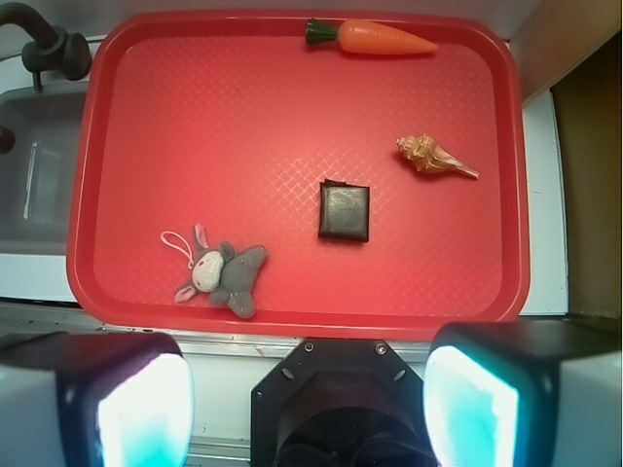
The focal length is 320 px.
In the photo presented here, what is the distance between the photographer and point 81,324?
0.996 ft

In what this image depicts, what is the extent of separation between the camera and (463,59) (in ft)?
1.033

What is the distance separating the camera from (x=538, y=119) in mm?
314
